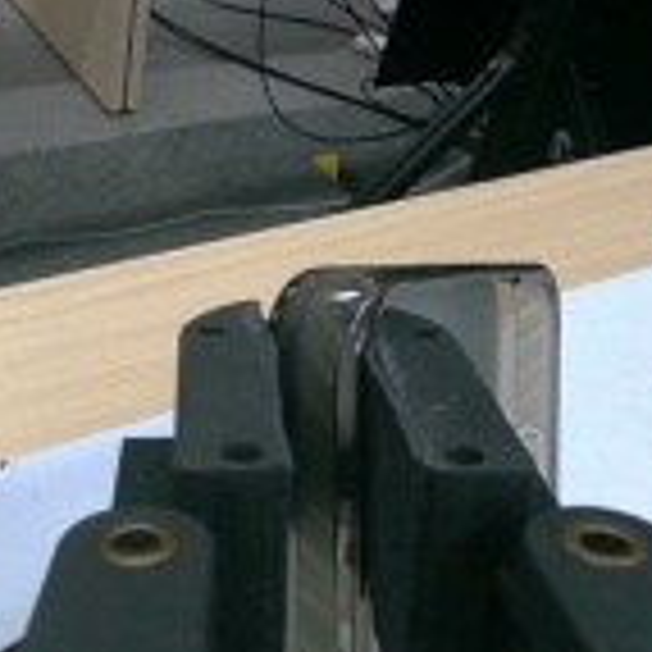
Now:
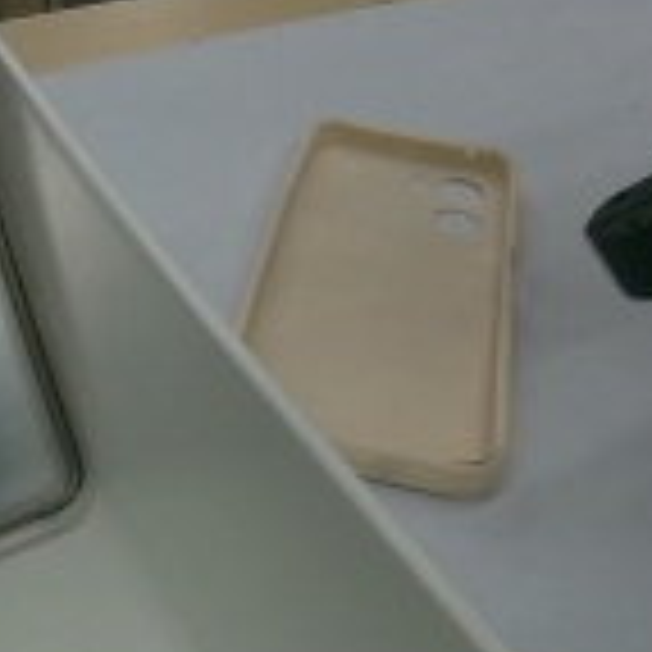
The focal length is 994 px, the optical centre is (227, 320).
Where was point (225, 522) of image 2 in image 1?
out of view
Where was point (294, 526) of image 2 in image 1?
out of view
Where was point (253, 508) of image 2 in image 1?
out of view
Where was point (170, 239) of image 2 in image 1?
out of view
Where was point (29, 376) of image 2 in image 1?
out of view
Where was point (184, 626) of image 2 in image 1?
out of view
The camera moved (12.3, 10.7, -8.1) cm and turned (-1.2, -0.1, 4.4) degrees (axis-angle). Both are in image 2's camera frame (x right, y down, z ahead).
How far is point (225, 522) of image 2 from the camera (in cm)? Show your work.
In image 1: out of view, so can't triangulate
Depth by eye ≈ 18.1 cm
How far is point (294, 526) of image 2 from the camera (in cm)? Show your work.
In image 1: out of view, so can't triangulate
Depth by eye ≈ 15.7 cm
